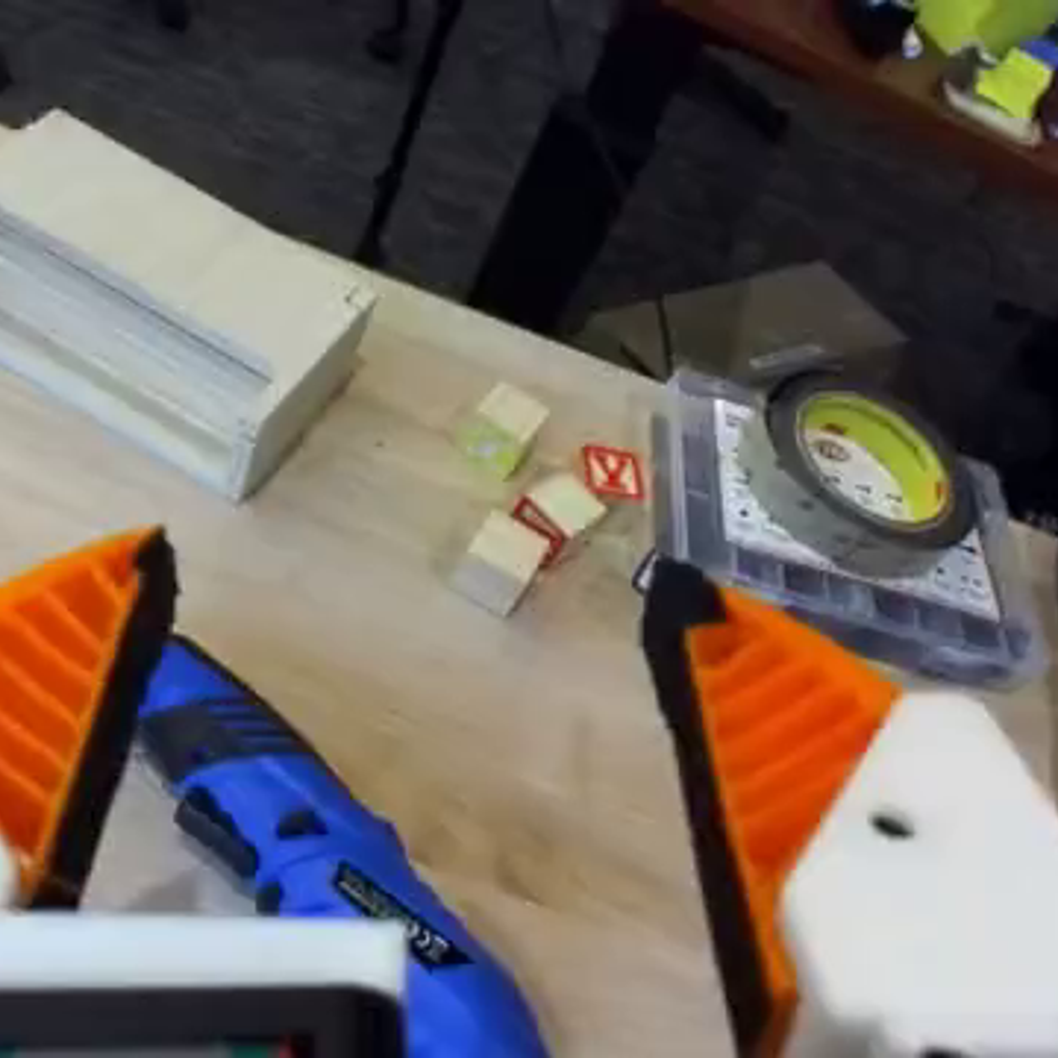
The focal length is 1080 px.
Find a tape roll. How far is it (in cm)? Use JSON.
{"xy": [853, 468], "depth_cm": 55.3}
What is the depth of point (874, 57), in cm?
122.2
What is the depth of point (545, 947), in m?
0.397
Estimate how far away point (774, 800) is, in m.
0.138
